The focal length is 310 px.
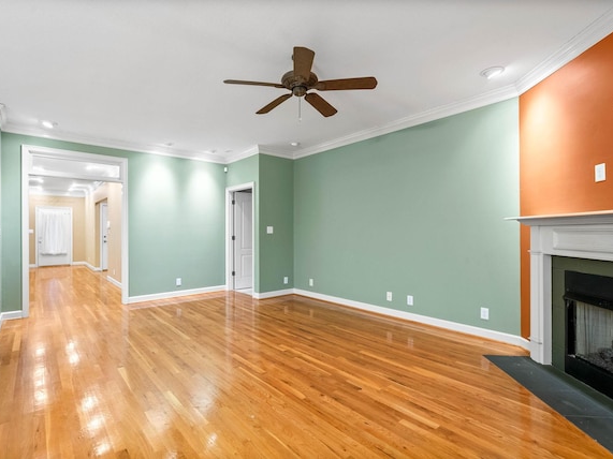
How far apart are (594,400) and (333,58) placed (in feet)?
10.6

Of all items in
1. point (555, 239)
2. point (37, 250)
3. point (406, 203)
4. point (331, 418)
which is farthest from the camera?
point (37, 250)

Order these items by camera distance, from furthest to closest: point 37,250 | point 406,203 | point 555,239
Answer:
point 37,250, point 406,203, point 555,239

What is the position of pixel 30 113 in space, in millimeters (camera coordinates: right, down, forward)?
(-3494, -1474, 3812)

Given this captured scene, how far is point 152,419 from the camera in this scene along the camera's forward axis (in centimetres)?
197

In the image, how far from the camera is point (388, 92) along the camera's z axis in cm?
346

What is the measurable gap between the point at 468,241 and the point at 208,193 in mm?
4592

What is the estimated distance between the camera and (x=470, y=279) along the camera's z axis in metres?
3.68

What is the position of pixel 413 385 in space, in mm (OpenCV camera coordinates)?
(833, 1220, 2489)

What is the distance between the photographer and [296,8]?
2116 mm

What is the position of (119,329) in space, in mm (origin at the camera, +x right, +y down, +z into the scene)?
(-2319, 1243, 3783)

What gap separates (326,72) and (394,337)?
9.52 feet

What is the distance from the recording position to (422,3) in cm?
211

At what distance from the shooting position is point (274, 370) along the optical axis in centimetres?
272

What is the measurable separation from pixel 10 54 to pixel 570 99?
4.77m

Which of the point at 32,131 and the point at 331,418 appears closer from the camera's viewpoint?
the point at 331,418

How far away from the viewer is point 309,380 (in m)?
2.55

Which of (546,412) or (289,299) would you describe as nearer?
(546,412)

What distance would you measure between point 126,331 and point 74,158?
2969mm

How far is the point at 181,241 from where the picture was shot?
578 cm

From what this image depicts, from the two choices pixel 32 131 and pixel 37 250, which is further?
pixel 37 250

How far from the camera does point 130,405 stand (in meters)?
2.12

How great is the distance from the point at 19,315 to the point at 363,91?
543cm
